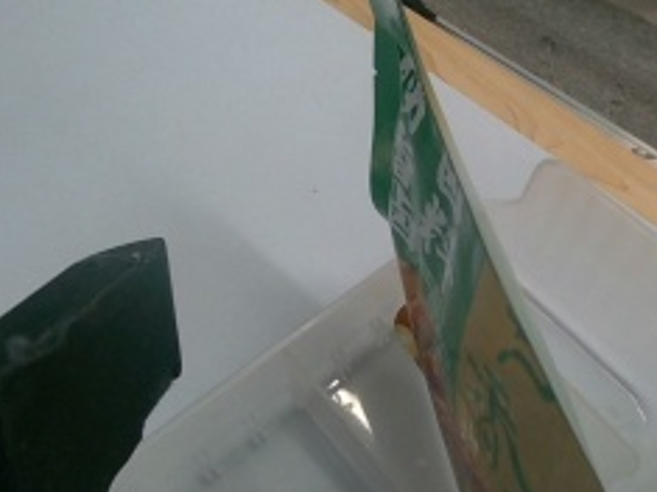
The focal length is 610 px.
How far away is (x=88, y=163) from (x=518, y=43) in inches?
49.10

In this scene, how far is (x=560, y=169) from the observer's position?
0.262m

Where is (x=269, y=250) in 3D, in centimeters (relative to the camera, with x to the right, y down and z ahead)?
(-3.2, 0.2, 35.9)

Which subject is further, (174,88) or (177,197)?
(174,88)

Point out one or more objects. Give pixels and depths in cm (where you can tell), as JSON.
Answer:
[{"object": "bag", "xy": [443, 236]}, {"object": "container", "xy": [650, 350], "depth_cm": 27.7}]

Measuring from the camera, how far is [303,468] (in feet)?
0.956

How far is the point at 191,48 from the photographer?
45.6 centimetres

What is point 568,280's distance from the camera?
301mm

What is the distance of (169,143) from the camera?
0.407 meters

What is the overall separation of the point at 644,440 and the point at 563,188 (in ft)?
0.431

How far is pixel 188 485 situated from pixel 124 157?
0.683 ft

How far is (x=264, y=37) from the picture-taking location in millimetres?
459

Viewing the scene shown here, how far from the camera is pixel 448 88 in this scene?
419mm

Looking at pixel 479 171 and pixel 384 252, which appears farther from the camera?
pixel 479 171

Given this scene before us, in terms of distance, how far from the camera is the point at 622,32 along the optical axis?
1.403 m

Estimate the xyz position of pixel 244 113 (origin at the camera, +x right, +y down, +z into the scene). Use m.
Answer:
(-0.055, -0.090, 0.418)

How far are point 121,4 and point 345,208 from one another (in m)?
0.262

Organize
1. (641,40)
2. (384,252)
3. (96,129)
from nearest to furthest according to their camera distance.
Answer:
(384,252), (96,129), (641,40)
